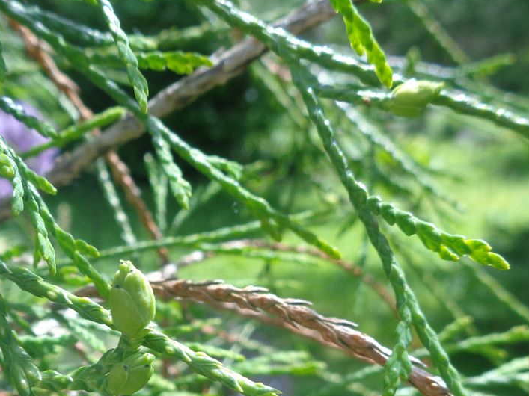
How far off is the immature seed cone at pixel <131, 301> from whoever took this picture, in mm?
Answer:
104
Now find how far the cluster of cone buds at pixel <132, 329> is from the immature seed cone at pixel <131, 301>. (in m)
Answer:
0.003
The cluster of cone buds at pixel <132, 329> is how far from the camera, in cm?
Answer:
10.5
